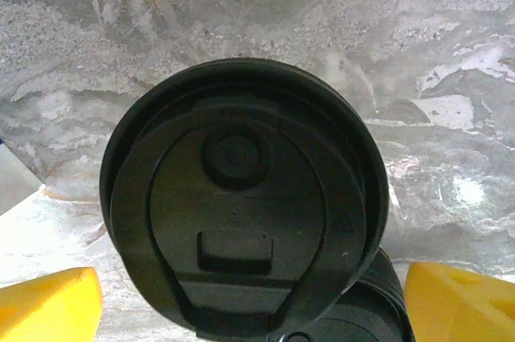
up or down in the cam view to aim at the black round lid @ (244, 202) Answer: up
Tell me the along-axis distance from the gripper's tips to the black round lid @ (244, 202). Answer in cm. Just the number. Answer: 1.3
